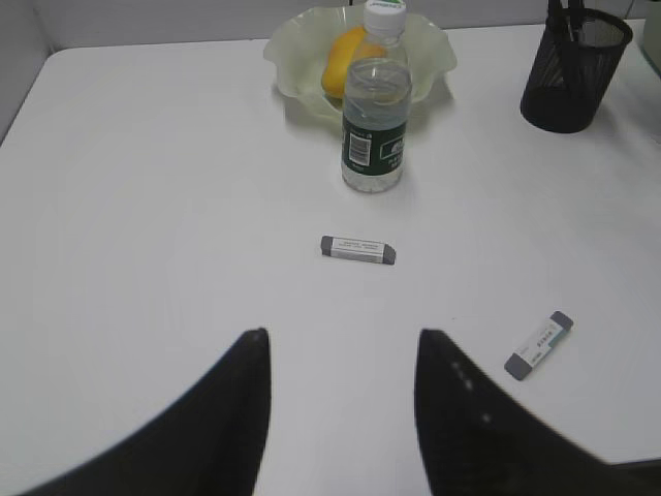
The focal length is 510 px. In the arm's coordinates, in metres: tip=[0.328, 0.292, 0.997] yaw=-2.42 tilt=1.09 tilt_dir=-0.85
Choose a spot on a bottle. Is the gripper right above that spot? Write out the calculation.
Bottle: pixel (377, 87)
Going straight down, the gripper lands: below the image
Gap right in the image ~ 0.034 m
Gap up in the image ~ 0.306 m
Image right, in the arm's axes = (cos(yaw), sin(yaw)) = (cos(-2.42), sin(-2.42)) = (-0.751, -0.661)
Image up, in the arm's axes = (-sin(yaw), cos(yaw)) = (0.661, -0.751)
Move = gap right * image right + gap up * image up = 0.034 * (-0.751, -0.661) + 0.306 * (0.661, -0.751) = (0.177, -0.252) m
New position = tip + move = (0.328, 0.292) + (0.177, -0.252) = (0.505, 0.040) m
Distance to move = sqrt(0.177**2 + (-0.252)**2) = 0.308 m
Lined up (within 0.02 m)? 0.308 >= 0.02, so no
